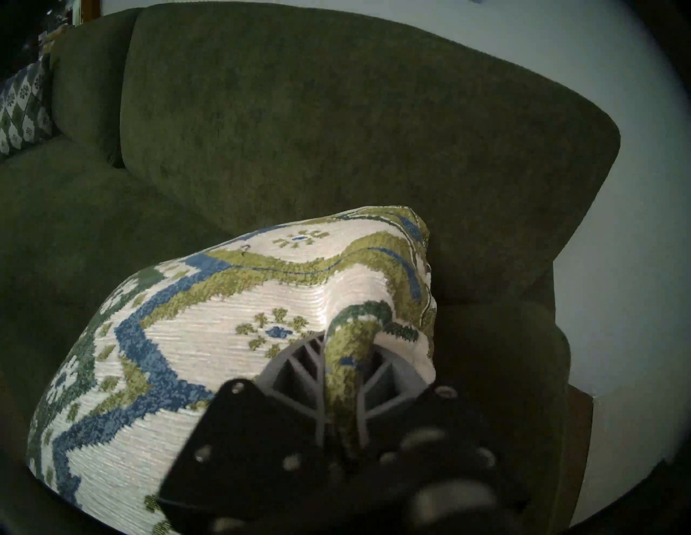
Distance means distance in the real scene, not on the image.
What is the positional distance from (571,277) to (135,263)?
111.8 cm

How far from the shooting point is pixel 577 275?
67.8cm

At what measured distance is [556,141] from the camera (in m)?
0.270

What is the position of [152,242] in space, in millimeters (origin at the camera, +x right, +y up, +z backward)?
(-398, 48, -516)

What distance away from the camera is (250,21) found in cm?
35.8

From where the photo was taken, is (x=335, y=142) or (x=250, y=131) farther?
(x=250, y=131)

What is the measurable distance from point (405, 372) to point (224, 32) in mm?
565

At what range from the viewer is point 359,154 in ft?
1.169

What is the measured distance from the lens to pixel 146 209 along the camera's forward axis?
1.882 feet

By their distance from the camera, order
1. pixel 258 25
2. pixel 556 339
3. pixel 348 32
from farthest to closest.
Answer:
pixel 258 25 > pixel 348 32 > pixel 556 339

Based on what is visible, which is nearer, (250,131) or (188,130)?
(250,131)

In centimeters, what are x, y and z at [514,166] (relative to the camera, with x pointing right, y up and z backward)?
(21.0, 12.0, -29.3)

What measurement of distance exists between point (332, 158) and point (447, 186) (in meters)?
0.166

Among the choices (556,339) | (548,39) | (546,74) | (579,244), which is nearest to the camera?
(556,339)

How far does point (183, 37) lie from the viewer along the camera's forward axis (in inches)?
15.77

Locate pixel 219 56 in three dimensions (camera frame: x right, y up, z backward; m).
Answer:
(-0.208, 0.356, -0.387)

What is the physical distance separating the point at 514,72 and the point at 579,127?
4.16 inches

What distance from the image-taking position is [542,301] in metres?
0.425

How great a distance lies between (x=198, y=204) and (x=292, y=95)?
0.316 metres

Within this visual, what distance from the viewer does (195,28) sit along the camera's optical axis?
0.389 metres

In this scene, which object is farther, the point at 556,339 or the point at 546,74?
the point at 546,74

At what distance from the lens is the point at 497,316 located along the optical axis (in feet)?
0.897

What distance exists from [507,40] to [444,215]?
47.4 cm
